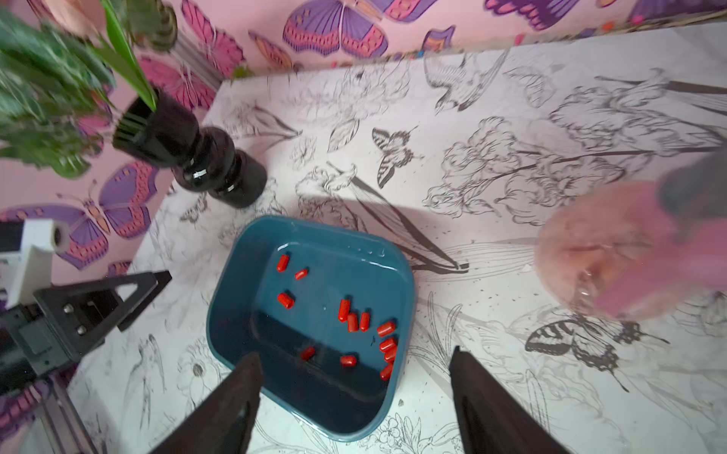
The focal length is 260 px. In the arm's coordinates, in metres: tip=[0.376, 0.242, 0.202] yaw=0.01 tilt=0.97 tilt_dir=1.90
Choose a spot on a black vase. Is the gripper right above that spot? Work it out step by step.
Black vase: at (160, 136)
Where the gripper would land: (438, 357)
Offset right in the picture ≈ -0.274 m
Offset up in the picture ≈ 0.225 m
Picture right, in the arm's axes = (cos(yaw), sin(yaw)) = (cos(0.01), sin(0.01)) = (1.000, 0.010)
Picture up, in the arm's axes = (-sin(yaw), cos(yaw)) = (-0.010, 1.000)
Move = offset right · picture right + offset up · picture up = -0.274 · (1.000, 0.010) + 0.225 · (-0.010, 1.000) = (-0.276, 0.222) m
Target = tip + move = (0.376, 0.242) + (-0.276, 0.222) = (0.100, 0.464) m
Length of the move = √((-0.276)² + 0.222²) = 0.354 m
Lined up (within 0.02 m)? 0.354 ≥ 0.02, so no
